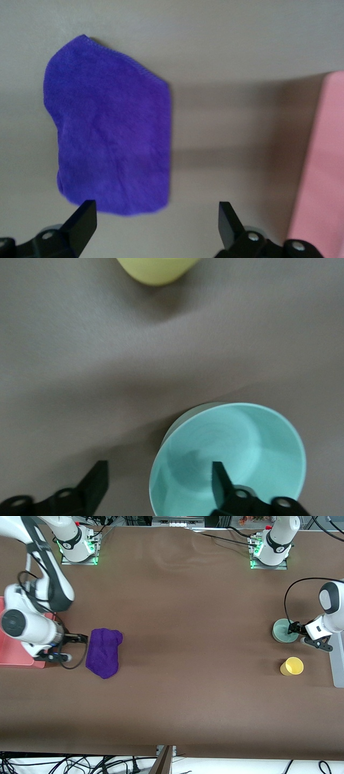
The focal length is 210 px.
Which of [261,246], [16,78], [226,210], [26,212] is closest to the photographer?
[261,246]

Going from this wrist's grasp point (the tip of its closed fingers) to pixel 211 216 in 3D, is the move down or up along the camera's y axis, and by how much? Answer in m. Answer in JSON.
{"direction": "down", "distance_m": 0.077}

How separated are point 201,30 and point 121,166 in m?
0.201

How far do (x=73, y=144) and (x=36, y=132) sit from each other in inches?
2.42

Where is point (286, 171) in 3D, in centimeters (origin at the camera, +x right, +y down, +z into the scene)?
(16.3, 6.0, 29.8)

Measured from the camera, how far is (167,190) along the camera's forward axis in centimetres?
30.4

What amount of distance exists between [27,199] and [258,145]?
1.159 feet

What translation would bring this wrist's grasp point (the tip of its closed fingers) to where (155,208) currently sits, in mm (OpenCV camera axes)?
(-15, 58, 146)

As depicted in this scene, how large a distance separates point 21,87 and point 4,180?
147 mm

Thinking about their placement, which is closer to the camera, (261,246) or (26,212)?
(261,246)

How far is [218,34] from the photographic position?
0.240 meters

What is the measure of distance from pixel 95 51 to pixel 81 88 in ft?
0.159

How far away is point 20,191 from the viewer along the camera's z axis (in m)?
0.312

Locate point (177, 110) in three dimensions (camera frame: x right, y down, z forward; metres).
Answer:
(0.006, -0.025, 0.270)

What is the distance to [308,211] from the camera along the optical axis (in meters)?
0.319

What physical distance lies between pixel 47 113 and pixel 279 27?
0.307 m

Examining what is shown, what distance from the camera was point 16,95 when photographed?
265 mm

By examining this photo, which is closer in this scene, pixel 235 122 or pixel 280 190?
pixel 235 122

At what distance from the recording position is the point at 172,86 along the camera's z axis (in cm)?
26.0

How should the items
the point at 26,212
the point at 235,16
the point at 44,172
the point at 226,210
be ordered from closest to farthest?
the point at 226,210 < the point at 235,16 < the point at 44,172 < the point at 26,212

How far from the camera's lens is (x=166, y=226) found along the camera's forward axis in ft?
1.088

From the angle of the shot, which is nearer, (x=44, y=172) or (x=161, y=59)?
(x=161, y=59)

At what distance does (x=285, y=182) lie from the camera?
0.304m

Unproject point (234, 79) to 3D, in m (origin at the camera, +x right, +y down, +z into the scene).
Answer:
(0.076, -0.062, 0.256)

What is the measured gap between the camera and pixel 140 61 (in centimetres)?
25.1

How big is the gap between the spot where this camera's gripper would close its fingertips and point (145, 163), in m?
0.128

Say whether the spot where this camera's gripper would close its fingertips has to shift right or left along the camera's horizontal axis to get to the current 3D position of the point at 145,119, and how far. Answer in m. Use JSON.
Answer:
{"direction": "left", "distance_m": 0.025}
